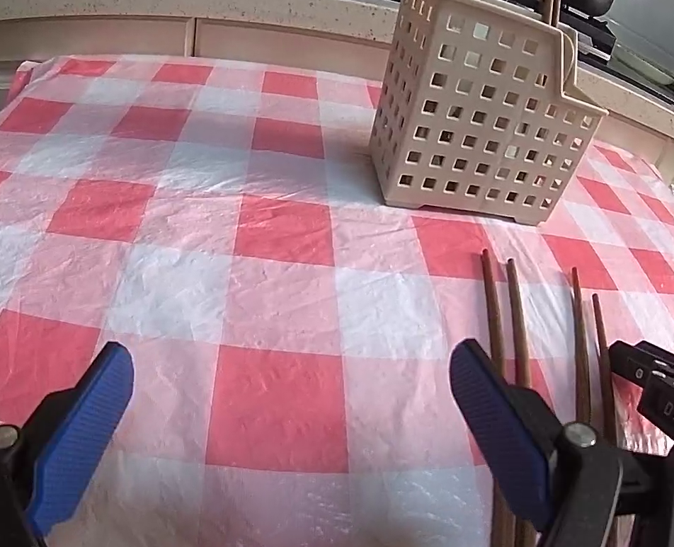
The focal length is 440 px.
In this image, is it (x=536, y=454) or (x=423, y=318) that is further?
(x=423, y=318)

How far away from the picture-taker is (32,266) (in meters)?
0.192

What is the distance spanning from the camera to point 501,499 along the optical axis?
0.162 meters

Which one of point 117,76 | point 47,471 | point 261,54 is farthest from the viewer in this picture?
point 261,54

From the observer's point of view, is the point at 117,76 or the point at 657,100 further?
the point at 657,100

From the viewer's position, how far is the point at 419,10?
224 millimetres

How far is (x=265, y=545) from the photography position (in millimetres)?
135

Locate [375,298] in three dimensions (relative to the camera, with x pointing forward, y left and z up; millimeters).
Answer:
(232, -21, -14)

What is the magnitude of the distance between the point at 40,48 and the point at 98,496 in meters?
0.508

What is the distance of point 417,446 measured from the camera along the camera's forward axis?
0.176m

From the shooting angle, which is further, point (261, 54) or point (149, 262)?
point (261, 54)

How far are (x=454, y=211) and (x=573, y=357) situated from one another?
0.135 m

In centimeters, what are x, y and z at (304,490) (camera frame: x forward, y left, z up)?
(15.4, 1.1, -8.4)

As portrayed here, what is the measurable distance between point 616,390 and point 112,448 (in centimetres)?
26.3

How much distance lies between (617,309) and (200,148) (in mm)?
331

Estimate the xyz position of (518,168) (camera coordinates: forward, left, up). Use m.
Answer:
(0.278, -0.127, 0.069)

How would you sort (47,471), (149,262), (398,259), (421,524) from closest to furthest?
(47,471)
(421,524)
(149,262)
(398,259)

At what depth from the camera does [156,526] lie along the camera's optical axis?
129mm

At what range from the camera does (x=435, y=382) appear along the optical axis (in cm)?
20.2

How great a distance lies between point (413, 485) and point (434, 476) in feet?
0.034

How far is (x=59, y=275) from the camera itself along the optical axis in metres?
0.193

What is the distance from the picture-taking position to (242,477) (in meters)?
0.152

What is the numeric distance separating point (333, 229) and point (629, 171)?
0.469m
